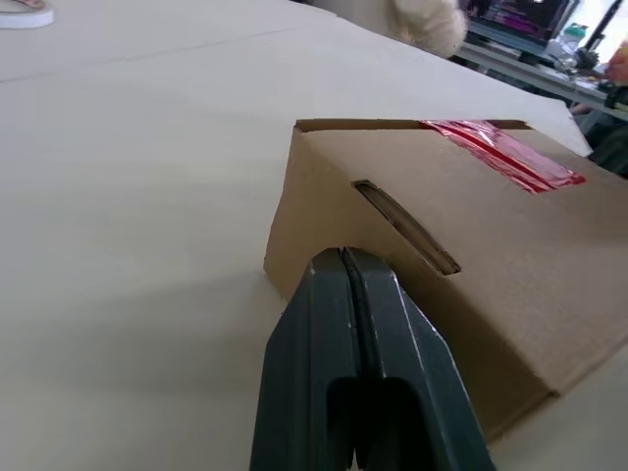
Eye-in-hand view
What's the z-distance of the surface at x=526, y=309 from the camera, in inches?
Roughly 3.3 inches.
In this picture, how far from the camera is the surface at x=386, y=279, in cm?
7.3 centimetres from the camera.
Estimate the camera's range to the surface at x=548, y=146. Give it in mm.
185 millimetres from the camera.
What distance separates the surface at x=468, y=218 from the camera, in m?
0.106 metres, roughly.
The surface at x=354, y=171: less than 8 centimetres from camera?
Nope.
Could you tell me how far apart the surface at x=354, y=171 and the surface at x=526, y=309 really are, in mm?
Somewhere around 54 millimetres.
